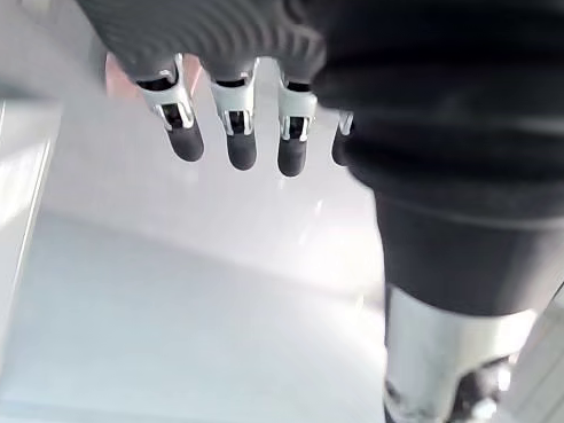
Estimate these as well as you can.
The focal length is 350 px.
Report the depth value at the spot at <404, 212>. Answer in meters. It's 0.061 m away.
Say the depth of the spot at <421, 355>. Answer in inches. I'd estimate 4.0 in.
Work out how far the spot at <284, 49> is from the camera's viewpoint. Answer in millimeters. I'd say 82 mm.
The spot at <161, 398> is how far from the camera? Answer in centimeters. Depth: 72.4 cm.
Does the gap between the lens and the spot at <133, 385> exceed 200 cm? No
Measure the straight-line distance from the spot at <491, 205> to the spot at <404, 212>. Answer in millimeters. I get 15 mm.
